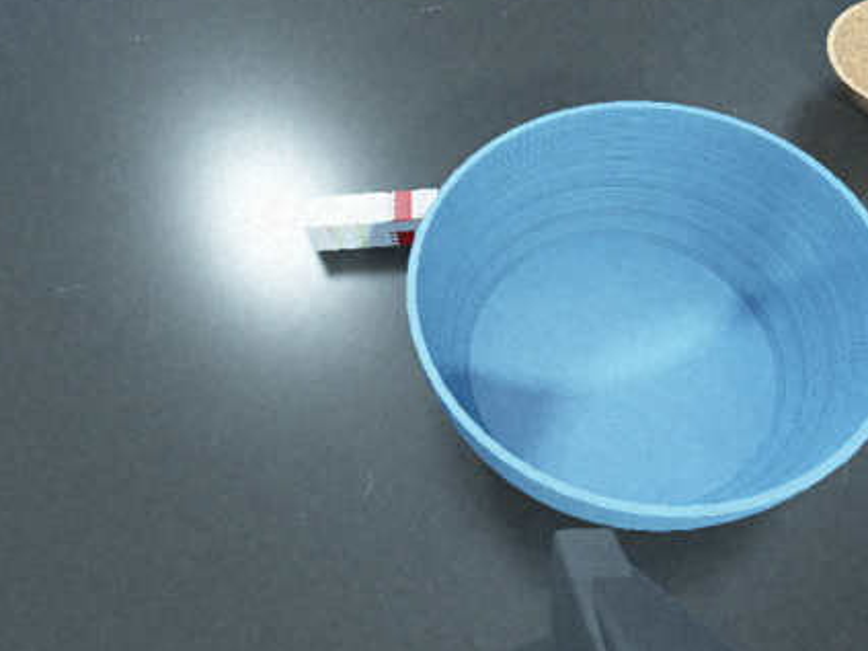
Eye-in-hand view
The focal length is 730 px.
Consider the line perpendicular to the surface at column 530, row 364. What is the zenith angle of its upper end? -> 0 degrees.
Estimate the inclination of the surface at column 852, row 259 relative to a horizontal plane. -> 85 degrees.
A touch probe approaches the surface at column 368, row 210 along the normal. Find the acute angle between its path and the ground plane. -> 89 degrees.
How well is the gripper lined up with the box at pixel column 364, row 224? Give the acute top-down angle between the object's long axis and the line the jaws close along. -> 2 degrees.
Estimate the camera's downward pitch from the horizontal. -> 61 degrees.
